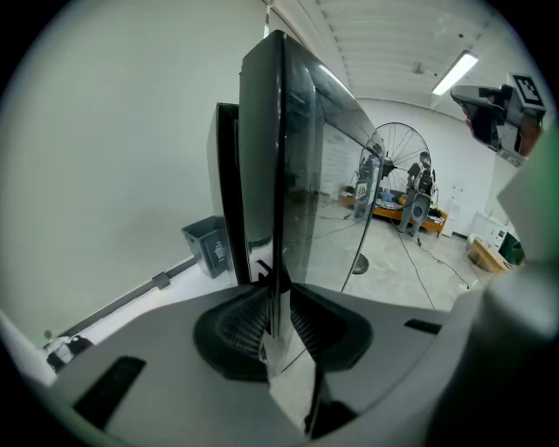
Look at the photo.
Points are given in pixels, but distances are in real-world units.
| pixel (364, 267) distance from pixel (397, 259) | 604 mm |
| pixel (390, 200) distance from pixel (196, 292) | 3561 mm |
| pixel (236, 126) distance from pixel (208, 266) | 659 mm |
| sensor-to-pixel (390, 200) distance | 2414 mm |
| pixel (208, 266) z distance from camera | 596 mm |
| closer one (pixel (196, 292), pixel (397, 259)) | Pixel (196, 292) |
| pixel (391, 257) camera distance | 1337 mm |
| less depth (pixel (364, 267) vs pixel (236, 126)) | Pixel (236, 126) |
